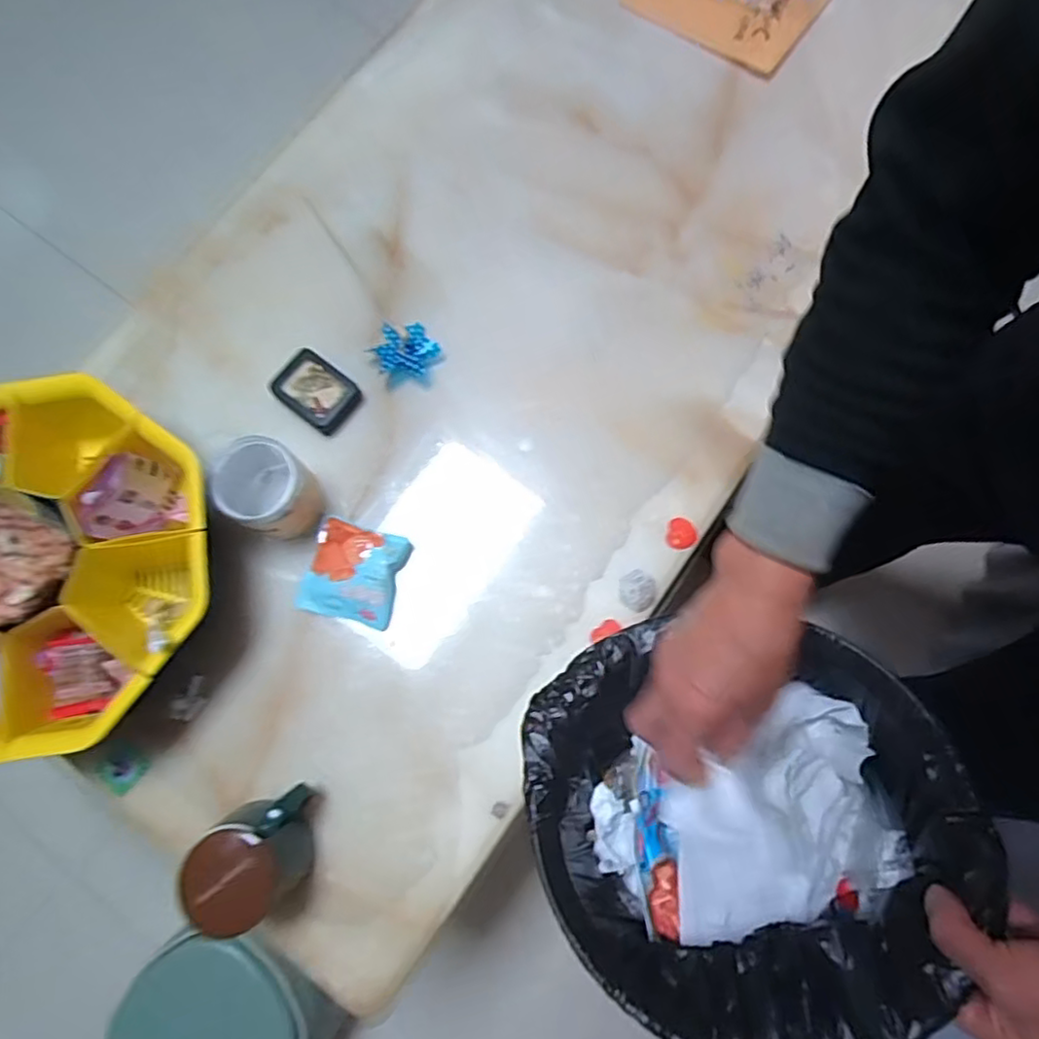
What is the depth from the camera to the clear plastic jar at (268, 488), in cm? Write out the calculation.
Edges: (210, 493), (323, 493)
True size parallel to the image plane ~ 11.6 cm
Size in pixels = 323 - 210 = 113 px
Focal length ~ 650 px
Distance from the camera = focal length * true size / size in pixels = 650 * 11.6 / 113 = 66.7 cm
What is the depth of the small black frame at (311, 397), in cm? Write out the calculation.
Edges: (284, 366), (350, 417)
True size parallel to the image plane ~ 9.2 cm
Size in pixels = sqrt((350 - 284)**2 + (417 - 366)**2) = 83 px
Distance from the camera = focal length * true size / size in pixels = 650 * 9.2 / 83 = 72.0 cm
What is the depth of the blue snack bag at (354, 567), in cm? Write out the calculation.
Edges: (367, 530), (339, 619)
True size parallel to the image plane ~ 9.7 cm
Size in pixels = sqrt((367 - 339)**2 + (619 - 530)**2) = 93 px
Distance from the camera = focal length * true size / size in pixels = 650 * 9.7 / 93 = 67.8 cm
